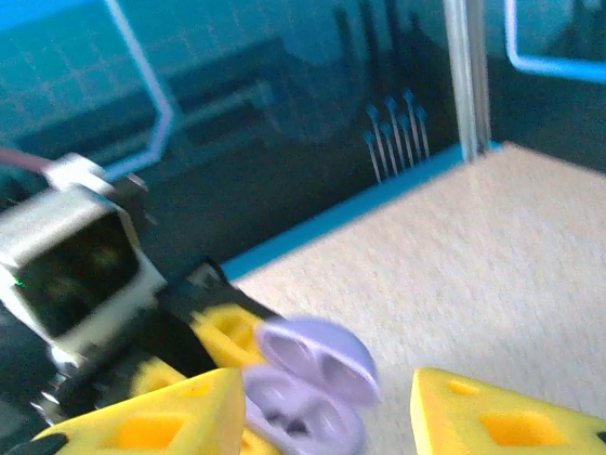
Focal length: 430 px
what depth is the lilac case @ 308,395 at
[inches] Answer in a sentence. The estimated depth of the lilac case @ 308,395 from the camera is 5.5 in.
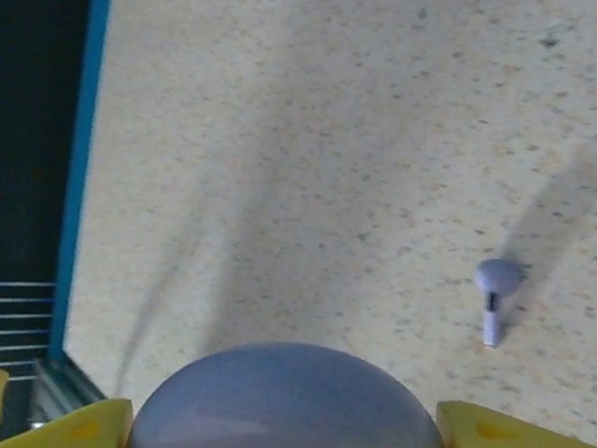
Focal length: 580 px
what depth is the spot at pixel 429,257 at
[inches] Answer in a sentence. The estimated depth of the spot at pixel 429,257 from the camera is 9.7 in.
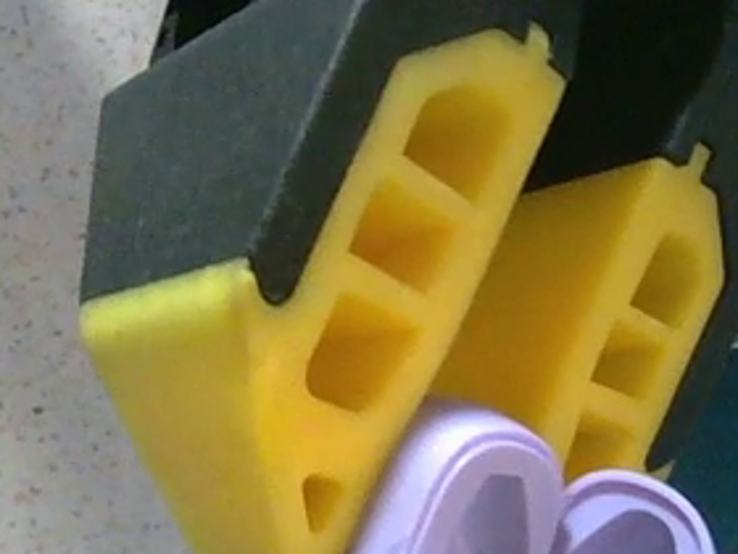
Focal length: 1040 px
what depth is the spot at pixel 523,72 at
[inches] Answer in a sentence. The estimated depth of the spot at pixel 523,72 from the camera is 4.0 in.
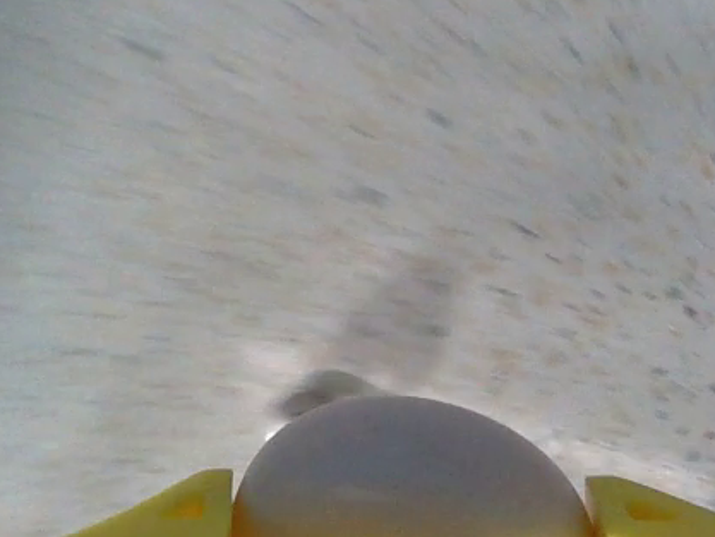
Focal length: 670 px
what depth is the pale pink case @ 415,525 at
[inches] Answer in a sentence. The estimated depth of the pale pink case @ 415,525 from the camera is 3.1 in.
